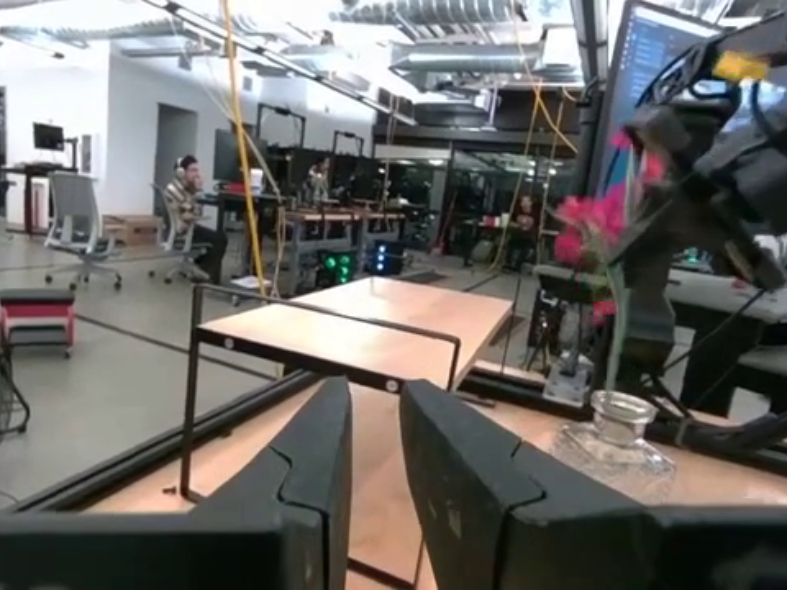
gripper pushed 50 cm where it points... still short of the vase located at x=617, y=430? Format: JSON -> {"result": false}
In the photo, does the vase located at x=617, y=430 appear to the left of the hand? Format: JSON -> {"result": false}
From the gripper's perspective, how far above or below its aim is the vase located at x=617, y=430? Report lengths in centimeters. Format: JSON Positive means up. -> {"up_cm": -17.1}
